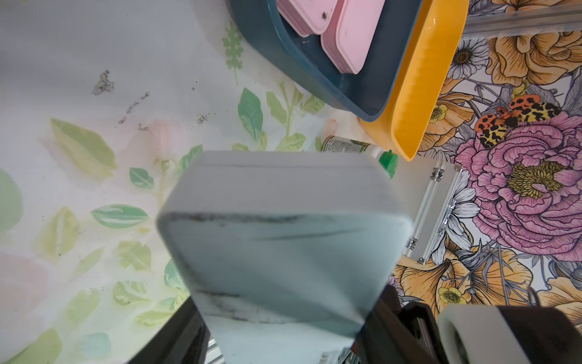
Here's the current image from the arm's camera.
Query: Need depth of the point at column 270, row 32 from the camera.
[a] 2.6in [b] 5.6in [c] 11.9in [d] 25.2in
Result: [b] 5.6in
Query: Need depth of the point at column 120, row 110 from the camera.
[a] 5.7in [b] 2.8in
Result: [a] 5.7in
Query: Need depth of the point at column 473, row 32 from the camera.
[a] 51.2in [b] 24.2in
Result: [b] 24.2in
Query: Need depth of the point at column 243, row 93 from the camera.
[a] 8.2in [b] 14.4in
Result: [a] 8.2in
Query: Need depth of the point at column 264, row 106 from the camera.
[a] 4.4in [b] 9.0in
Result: [b] 9.0in
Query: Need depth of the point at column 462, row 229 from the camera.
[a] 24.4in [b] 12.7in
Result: [a] 24.4in
